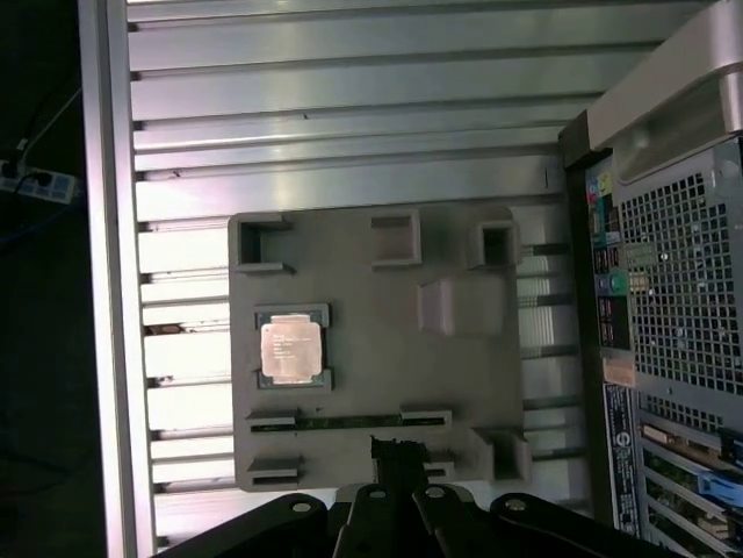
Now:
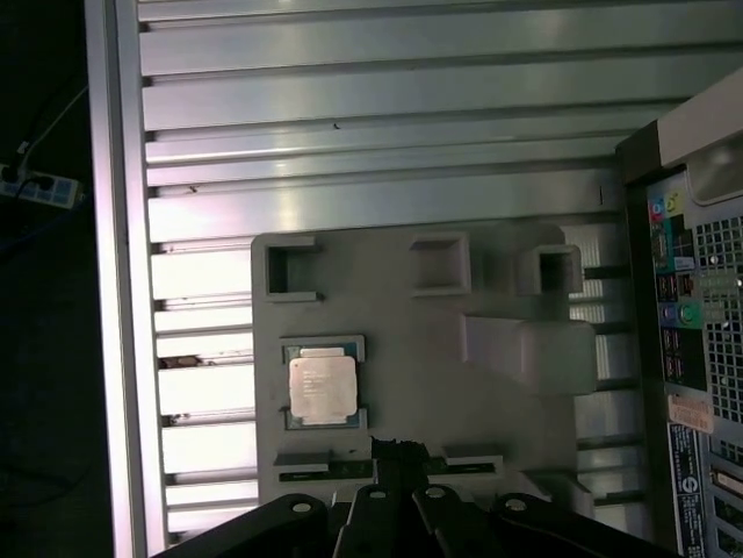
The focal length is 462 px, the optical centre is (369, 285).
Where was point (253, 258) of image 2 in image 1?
[229, 234]
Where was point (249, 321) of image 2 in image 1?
[226, 292]
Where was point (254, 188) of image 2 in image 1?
[232, 173]
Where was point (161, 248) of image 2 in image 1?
[148, 226]
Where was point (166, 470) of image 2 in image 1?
[151, 427]
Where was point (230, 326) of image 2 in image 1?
[210, 297]
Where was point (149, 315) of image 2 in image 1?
[136, 287]
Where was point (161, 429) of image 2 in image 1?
[147, 390]
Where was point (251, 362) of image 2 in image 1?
[228, 329]
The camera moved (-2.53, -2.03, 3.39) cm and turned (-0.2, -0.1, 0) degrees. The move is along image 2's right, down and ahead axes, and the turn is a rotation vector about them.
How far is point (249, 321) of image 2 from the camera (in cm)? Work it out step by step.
In image 1: (226, 292)
Lens distortion: small
Without the rotation = (226, 292) rotated by (0.2, 0.1, 0) degrees = (227, 290)
Shift in y = 290 - 321 = -31 px
Pixels from centre = 290 - 285 = 5 px
Depth = (focal length × move down - pixels from centre × move ahead) / shift = (462 × (-2.03) - 5 × 3.39) / (-31) = (-937.86 - 16.95) / (-31) = -954.81 / (-31) = 30.8 cm
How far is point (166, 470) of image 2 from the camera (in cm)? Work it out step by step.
In image 1: (151, 427)
Lens distortion: small
Without the rotation = (151, 427) rotated by (0.2, 0.1, 0) degrees = (152, 425)
Shift in y = 425 - 470 = -45 px
Pixels from centre = 425 - 285 = 140 px
Depth = (focal length × move down - pixels from centre × move ahead) / shift = (462 × (-2.03) - 140 × 3.39) / (-45) = (-937.86 - 474.6) / (-45) = -1412.46 / (-45) = 31.4 cm
